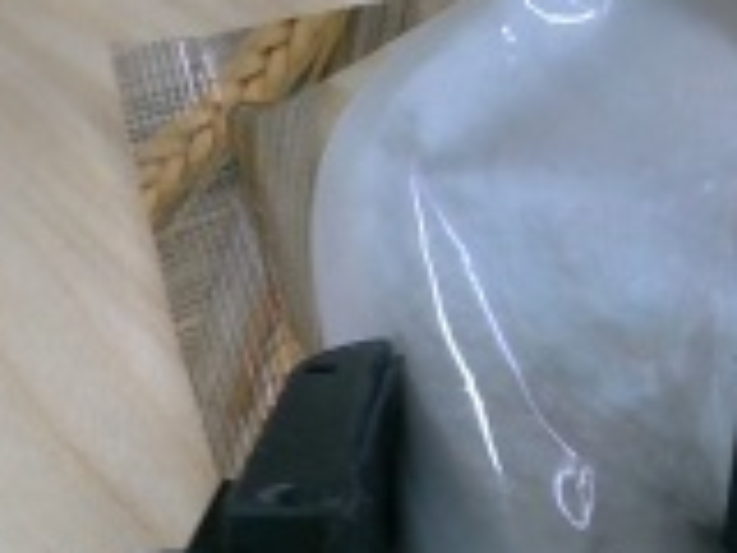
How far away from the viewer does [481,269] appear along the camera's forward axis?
9.3 centimetres

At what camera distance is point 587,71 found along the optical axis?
0.324ft

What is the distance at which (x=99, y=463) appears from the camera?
0.130 m

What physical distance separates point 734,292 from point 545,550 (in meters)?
0.032

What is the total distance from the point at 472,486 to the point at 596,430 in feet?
0.041

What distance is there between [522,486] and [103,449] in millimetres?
65

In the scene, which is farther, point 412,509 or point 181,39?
point 181,39

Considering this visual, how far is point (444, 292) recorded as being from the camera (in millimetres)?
93

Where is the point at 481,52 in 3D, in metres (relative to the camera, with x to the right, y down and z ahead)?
(0.011, -0.021, 0.098)

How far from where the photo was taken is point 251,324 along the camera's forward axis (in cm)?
13.5

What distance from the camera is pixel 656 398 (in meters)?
0.090

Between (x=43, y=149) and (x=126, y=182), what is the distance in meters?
0.013

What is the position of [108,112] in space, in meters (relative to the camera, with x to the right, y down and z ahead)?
(-0.038, -0.024, 0.153)

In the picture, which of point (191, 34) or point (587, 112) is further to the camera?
point (191, 34)

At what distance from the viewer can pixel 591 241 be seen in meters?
0.095

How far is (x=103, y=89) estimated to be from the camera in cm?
15.5

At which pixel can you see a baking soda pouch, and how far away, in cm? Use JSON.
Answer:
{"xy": [642, 352], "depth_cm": 9.1}
